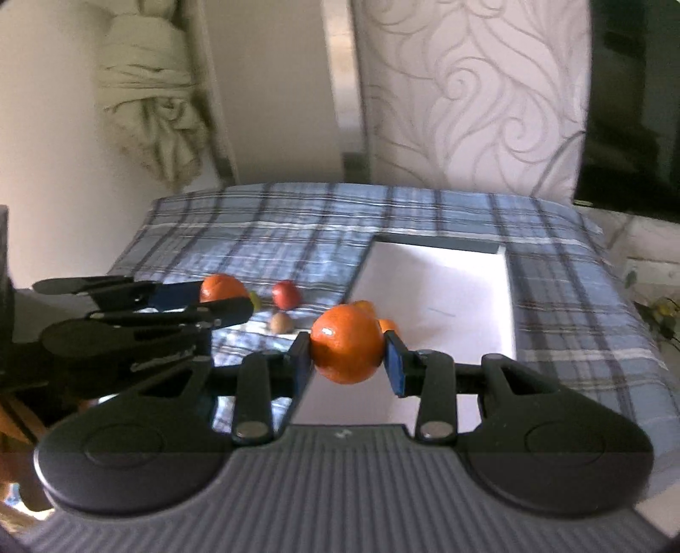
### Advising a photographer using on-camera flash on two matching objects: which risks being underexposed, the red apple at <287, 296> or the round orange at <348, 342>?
the red apple

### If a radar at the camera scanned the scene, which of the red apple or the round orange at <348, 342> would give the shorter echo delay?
the round orange

